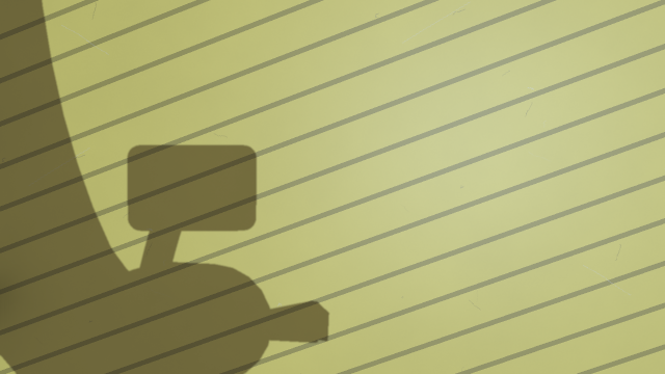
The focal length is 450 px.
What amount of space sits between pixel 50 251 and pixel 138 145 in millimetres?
78

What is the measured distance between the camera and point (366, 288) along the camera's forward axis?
0.805ft

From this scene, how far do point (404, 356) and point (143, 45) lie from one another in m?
0.220

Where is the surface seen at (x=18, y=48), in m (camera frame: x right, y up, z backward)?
(-0.171, 0.075, -0.244)

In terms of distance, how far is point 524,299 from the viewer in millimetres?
243

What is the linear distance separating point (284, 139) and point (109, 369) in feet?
0.533

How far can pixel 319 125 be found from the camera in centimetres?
24.1

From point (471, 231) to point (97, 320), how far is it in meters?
0.213

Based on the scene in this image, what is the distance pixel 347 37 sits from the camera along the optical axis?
0.238 meters

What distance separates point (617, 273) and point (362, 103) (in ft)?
0.538

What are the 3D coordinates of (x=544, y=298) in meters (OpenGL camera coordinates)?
(0.114, -0.060, -0.242)

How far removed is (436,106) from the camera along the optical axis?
0.782ft

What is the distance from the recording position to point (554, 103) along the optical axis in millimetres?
236

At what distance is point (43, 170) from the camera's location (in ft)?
0.813

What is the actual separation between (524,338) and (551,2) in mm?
178

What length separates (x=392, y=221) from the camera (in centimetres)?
24.3

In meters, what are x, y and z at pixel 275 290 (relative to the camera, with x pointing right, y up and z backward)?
(-0.031, -0.057, -0.247)

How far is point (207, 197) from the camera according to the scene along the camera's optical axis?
0.246 m
